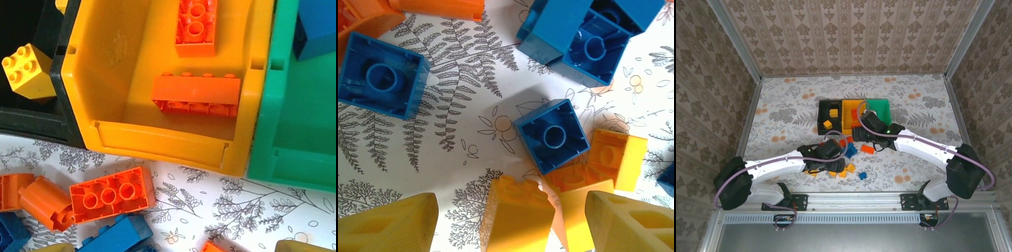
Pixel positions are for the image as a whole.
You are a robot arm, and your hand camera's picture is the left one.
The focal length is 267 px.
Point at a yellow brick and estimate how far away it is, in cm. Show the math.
Position in the image: (28, 71)
Edge pixels: (24, 45), (31, 99)
Apparent size = sqrt((31 - 24)**2 + (99 - 45)**2) = 54 px
True size ~ 4.5 cm
Depth = focal length * true size / apparent size = 267 * 4.5 / 54 = 22.2 cm
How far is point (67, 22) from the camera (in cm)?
17.2
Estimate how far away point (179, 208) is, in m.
0.214
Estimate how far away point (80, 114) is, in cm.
18.2
